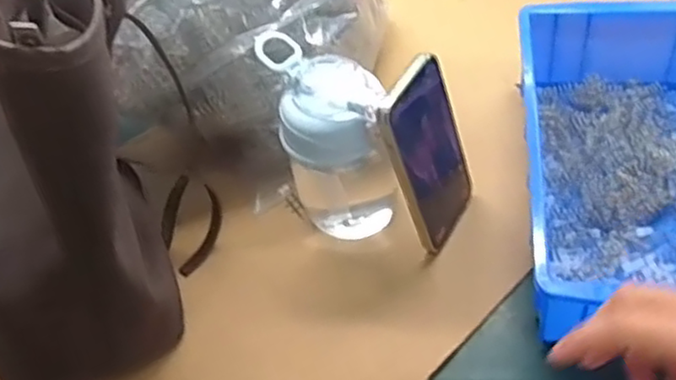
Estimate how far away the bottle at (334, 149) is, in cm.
50.3
